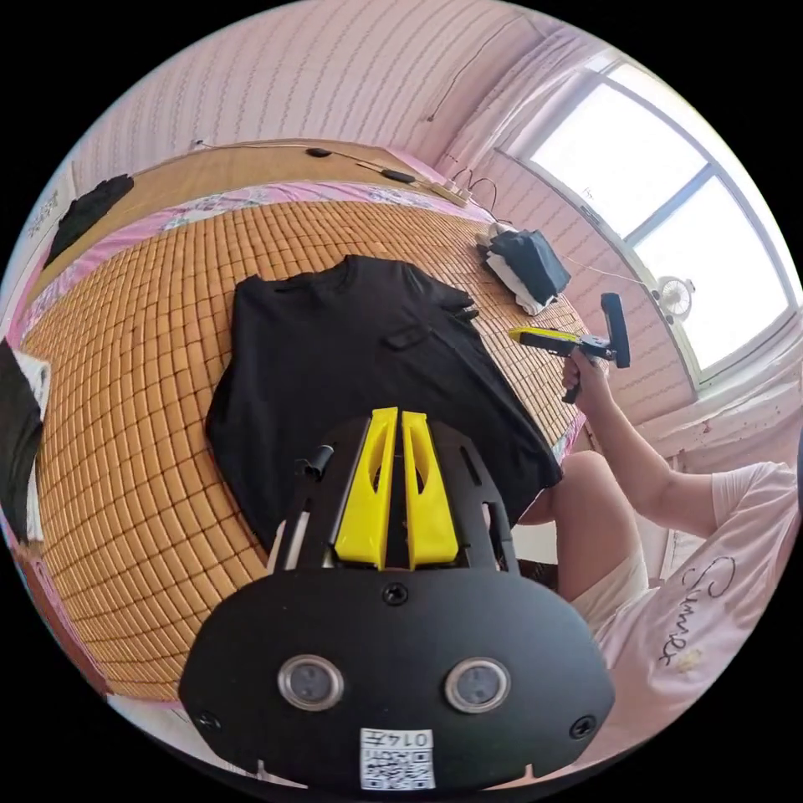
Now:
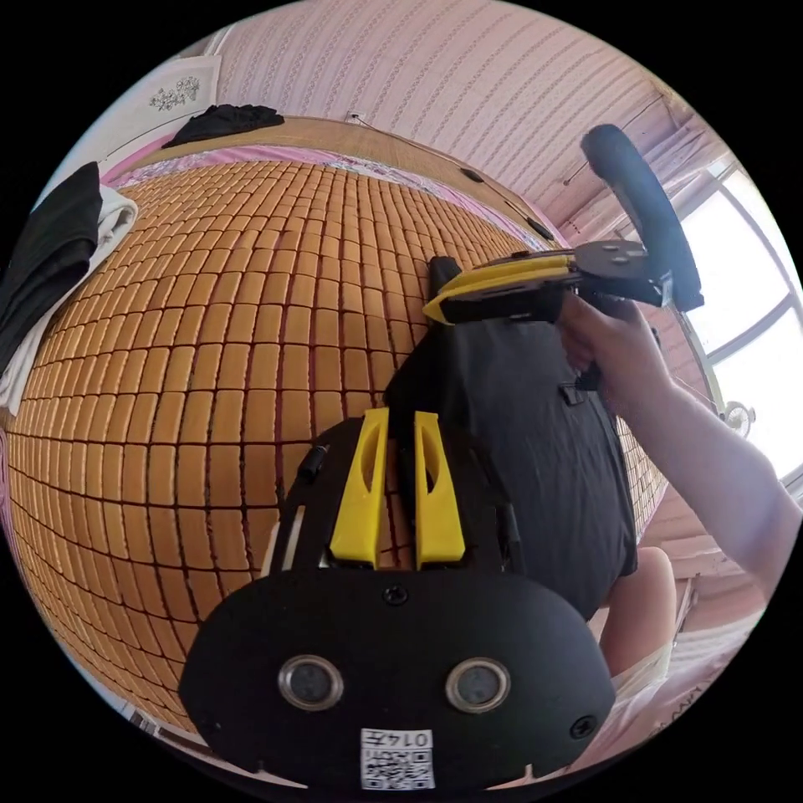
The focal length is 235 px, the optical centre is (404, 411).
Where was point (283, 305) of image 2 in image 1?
[145, 389]
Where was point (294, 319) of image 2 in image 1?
[152, 395]
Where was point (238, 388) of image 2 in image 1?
[140, 451]
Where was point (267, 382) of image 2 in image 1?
[150, 441]
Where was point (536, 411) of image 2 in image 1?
[345, 373]
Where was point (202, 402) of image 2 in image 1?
[128, 466]
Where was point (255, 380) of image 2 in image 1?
[145, 442]
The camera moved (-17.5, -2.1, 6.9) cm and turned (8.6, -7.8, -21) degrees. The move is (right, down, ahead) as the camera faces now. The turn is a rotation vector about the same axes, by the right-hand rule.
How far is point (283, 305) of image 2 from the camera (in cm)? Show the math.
Same point in image 1: (145, 389)
Lens distortion: too large to triangulate
Estimated depth: about 16.6 cm
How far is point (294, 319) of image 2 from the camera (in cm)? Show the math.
Same point in image 1: (152, 395)
Lens distortion: too large to triangulate
Estimated depth: about 16.6 cm
